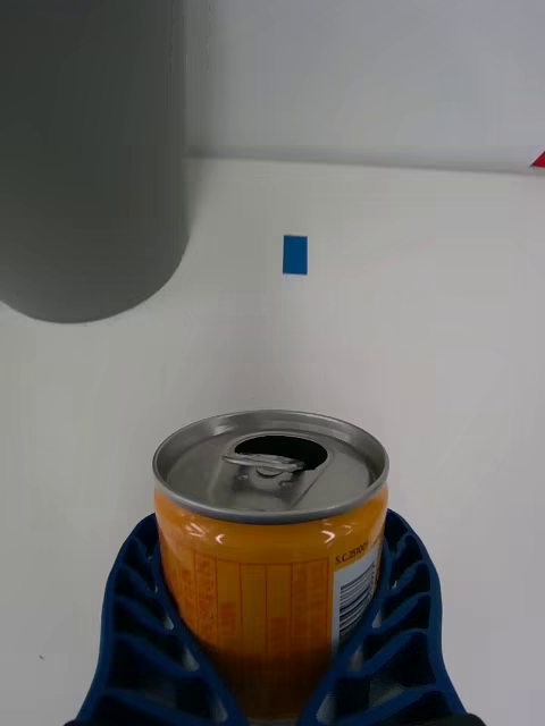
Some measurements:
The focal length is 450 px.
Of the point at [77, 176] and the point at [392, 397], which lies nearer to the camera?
The point at [77, 176]
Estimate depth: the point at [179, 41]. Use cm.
Approximately 20.3 centimetres
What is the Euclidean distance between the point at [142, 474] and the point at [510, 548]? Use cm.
Approximately 22.7 centimetres
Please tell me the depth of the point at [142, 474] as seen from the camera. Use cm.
Approximately 27.1 centimetres
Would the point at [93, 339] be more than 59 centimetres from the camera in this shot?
No
